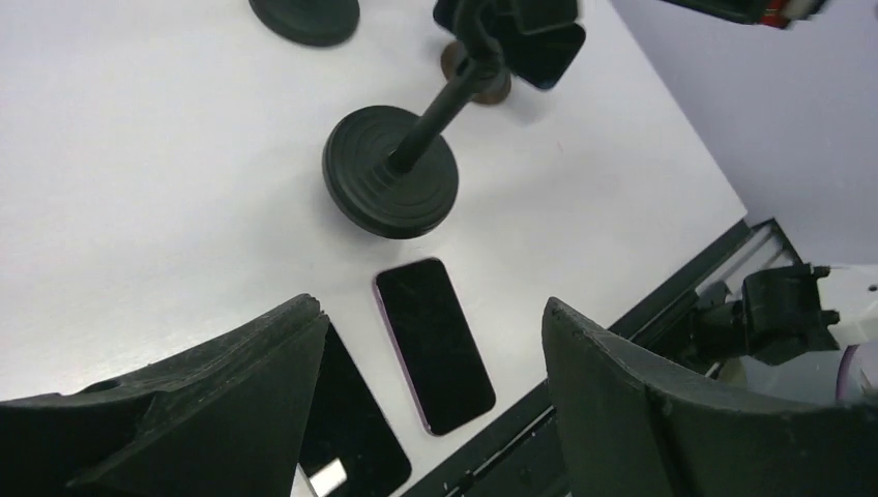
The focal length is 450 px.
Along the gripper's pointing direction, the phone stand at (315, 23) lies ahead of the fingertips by 38cm.
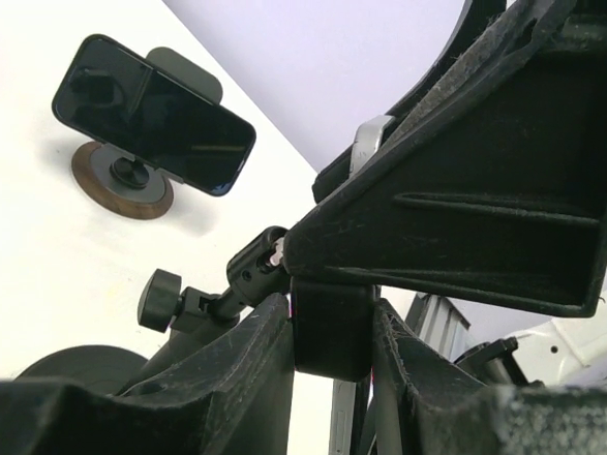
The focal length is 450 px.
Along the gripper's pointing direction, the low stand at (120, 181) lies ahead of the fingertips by 22cm.
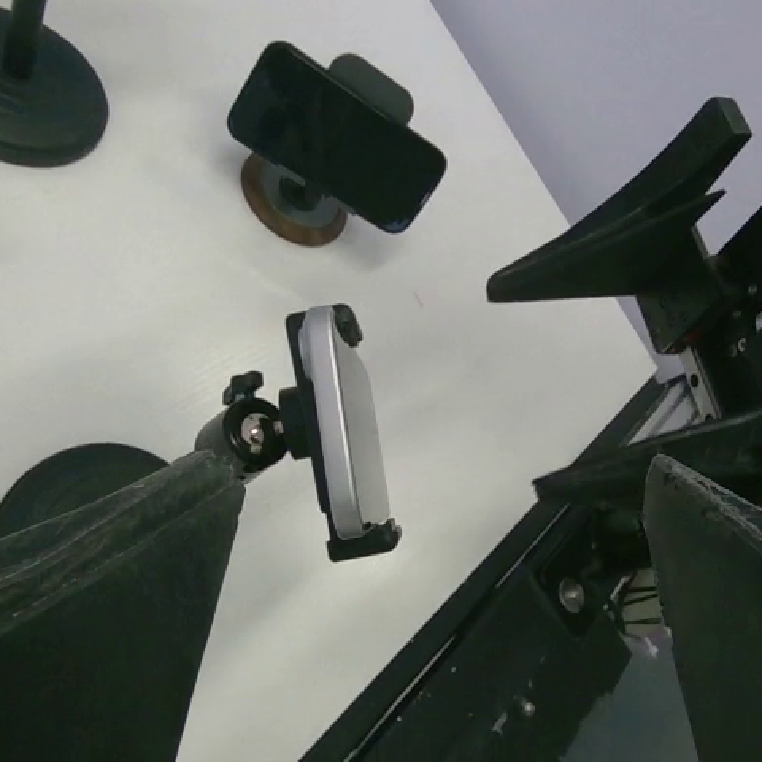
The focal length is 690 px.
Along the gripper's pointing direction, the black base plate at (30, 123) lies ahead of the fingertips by 32cm.
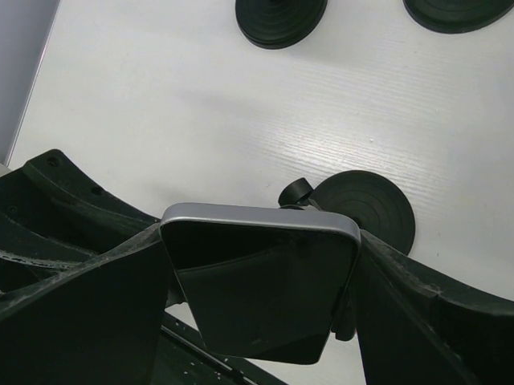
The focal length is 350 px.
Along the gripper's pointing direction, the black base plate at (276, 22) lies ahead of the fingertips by 32cm.
